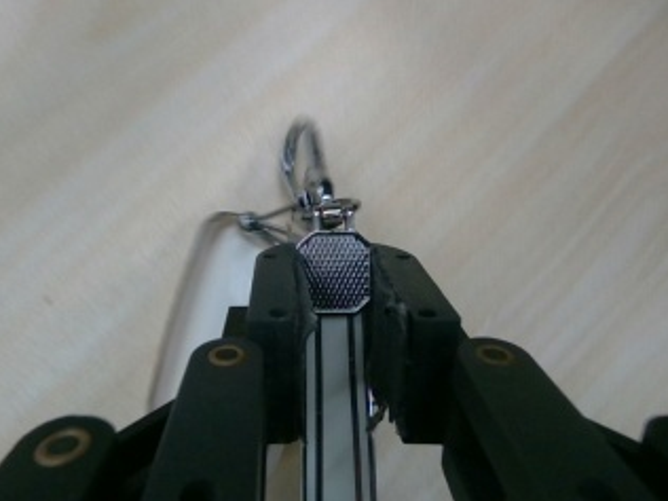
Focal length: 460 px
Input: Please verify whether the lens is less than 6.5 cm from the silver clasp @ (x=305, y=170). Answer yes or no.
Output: no
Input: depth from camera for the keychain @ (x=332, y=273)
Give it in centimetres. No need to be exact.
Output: around 10 cm
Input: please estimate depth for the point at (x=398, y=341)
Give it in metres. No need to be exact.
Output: around 0.08 m
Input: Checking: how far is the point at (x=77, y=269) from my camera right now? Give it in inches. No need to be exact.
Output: around 5 in
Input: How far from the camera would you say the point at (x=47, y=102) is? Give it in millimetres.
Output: around 143 mm
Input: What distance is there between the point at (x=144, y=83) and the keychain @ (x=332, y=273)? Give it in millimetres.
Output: around 103 mm
